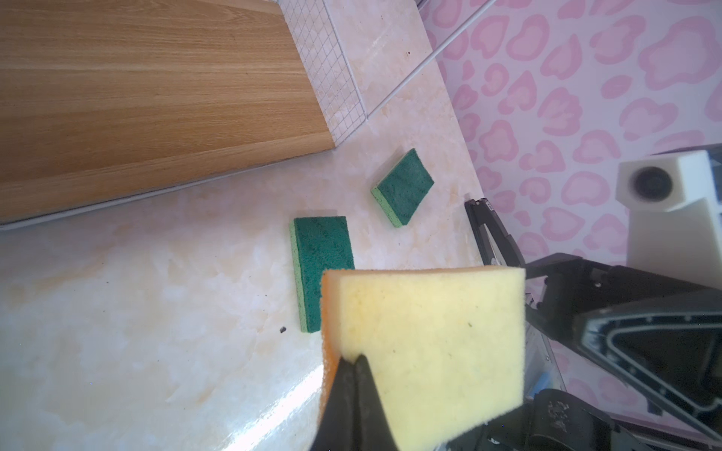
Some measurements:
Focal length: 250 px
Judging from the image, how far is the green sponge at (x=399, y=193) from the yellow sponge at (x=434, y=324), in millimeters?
292 mm
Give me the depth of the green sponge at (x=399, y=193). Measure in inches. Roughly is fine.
15 in
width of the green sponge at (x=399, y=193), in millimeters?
69 mm
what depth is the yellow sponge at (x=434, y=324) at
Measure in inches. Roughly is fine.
4 in
